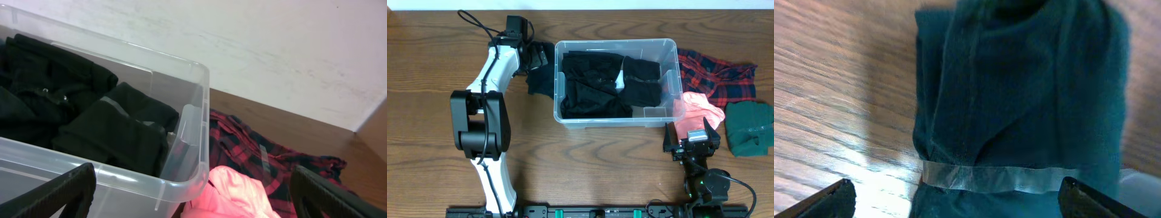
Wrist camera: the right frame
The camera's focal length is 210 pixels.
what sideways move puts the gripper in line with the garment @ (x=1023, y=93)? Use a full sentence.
The sideways correction needed to align the end effector with the garment @ (x=1023, y=93) is 39 mm to the right.

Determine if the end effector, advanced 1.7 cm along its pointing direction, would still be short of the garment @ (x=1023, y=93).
Yes.

